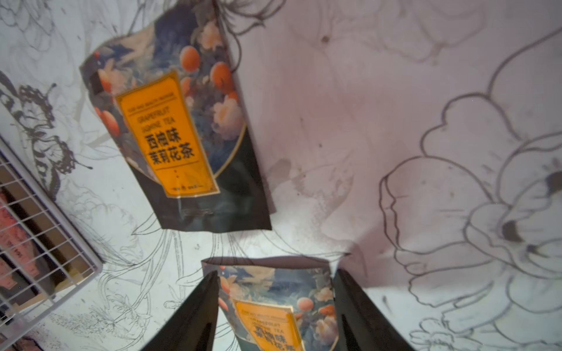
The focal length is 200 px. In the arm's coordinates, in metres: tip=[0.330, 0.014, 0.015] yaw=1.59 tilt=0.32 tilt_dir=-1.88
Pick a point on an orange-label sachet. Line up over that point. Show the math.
Orange-label sachet: at (274, 309)
Going straight down, the gripper lands at: (282, 270)
Offset right in the image ≈ -0.005 m
Offset up in the image ≈ -0.027 m
Image right, in the arm's axes = (cos(yaw), sin(yaw)) = (cos(1.59), sin(1.59)) = (-0.019, 1.000)
Image up, in the arm's axes = (-sin(yaw), cos(yaw)) = (-1.000, -0.019)
Move = offset right × image right + offset up × image up = -0.005 × (-0.019, 1.000) + (-0.027) × (-1.000, -0.019) = (0.027, -0.004) m
Target = tip + move = (0.330, 0.014) + (0.027, -0.004) = (0.357, 0.010) m
Distance to move = √(0.027² + (-0.004)²) = 0.027 m
Lined up to begin with (within 0.02 m)? 0.027 ≥ 0.02, so no
